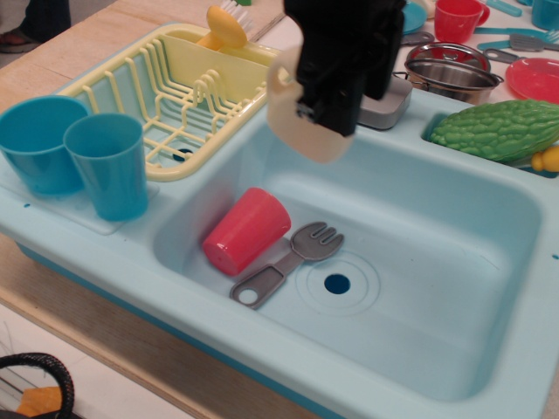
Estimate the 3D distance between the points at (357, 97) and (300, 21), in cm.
4.7
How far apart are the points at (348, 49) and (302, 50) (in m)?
0.021
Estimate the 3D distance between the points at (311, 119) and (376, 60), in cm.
6.7
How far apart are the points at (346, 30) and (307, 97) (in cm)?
3.7
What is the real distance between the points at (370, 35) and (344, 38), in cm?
1.3
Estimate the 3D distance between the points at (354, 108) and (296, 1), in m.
0.060
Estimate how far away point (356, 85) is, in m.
0.262
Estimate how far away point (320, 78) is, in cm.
24.0
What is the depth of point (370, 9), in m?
0.241
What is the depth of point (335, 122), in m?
0.299
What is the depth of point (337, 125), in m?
0.300
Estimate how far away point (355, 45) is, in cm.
24.9
